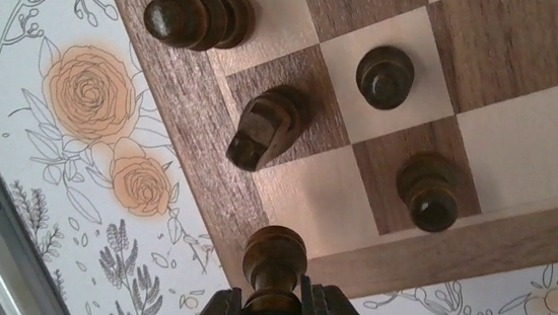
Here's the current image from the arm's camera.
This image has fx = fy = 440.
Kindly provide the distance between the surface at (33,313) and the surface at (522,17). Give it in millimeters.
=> 237 millimeters
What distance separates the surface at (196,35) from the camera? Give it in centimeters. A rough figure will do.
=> 9 centimeters
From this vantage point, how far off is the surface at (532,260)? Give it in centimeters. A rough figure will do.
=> 13 centimeters
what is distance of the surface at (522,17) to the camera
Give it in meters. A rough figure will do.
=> 0.11 meters
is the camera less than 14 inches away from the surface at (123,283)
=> Yes
